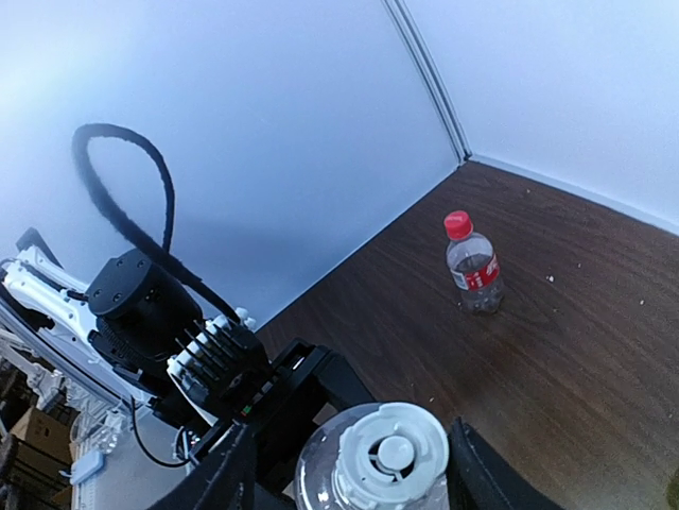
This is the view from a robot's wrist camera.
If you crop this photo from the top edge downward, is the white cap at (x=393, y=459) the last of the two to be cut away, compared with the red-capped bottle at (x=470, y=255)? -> yes
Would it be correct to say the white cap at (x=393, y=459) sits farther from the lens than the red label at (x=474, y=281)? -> no
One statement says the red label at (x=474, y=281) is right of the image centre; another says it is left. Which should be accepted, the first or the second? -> the first
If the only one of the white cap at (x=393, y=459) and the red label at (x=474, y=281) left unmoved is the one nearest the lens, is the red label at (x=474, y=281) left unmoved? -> no
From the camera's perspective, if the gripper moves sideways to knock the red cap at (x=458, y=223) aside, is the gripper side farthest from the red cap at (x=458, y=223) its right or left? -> left
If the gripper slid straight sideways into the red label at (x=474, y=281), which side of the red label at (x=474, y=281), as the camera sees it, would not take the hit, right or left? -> right
